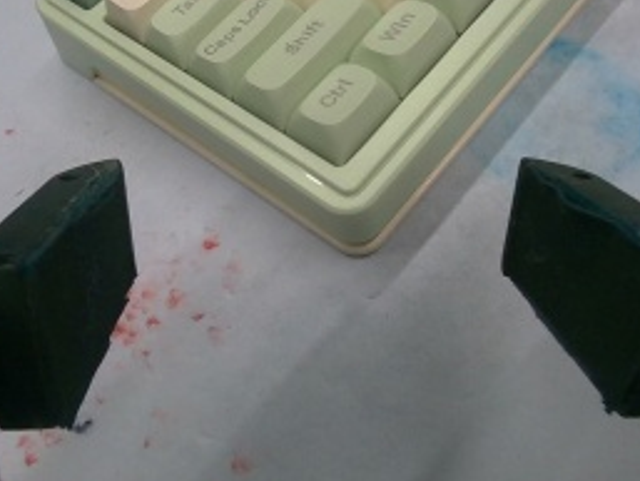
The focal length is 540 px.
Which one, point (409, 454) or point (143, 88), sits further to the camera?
point (143, 88)

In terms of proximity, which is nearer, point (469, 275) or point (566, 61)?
point (469, 275)

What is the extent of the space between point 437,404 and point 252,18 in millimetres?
106

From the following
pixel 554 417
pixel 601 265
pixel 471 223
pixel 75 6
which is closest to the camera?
pixel 601 265

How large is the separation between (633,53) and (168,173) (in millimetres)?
134

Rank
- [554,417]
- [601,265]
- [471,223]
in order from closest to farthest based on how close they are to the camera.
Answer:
1. [601,265]
2. [554,417]
3. [471,223]

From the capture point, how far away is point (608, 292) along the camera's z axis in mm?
82

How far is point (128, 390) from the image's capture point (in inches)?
5.31

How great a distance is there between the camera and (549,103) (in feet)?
0.476

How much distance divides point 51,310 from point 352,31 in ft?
0.321

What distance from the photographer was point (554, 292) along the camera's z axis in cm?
9.4

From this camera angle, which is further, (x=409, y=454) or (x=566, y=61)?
(x=566, y=61)

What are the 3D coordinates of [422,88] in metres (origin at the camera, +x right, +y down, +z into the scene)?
(0.024, -0.036, 0.129)

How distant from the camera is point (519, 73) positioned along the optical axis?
0.147 metres

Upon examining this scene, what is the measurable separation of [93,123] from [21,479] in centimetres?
11.2

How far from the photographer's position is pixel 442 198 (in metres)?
0.140

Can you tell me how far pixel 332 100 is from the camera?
0.408 feet

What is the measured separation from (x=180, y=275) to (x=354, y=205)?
5.5cm

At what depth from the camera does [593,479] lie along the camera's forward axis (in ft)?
0.348

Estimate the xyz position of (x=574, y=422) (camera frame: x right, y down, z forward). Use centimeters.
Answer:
(5.1, 3.6, 11.1)

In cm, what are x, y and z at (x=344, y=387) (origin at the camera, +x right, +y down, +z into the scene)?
(0.5, 3.3, 12.4)

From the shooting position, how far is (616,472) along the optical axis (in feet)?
0.348

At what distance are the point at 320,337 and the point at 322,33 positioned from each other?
0.074 m
